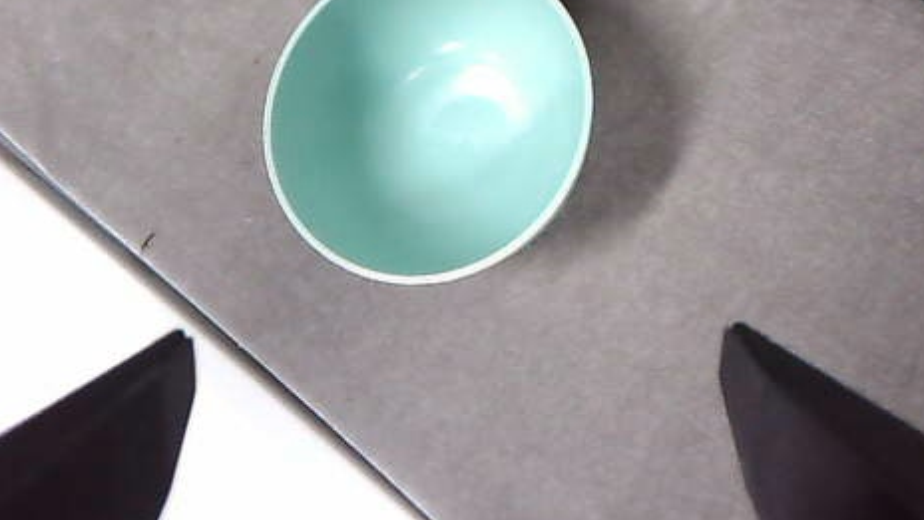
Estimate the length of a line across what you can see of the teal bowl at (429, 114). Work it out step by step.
True span ≈ 11.9 cm
Edge pixels: (263, 115), (592, 115)
Apparent span = 592 - 263 = 329 px
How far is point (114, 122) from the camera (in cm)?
41.6
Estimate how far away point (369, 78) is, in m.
0.363
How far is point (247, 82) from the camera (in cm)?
40.0
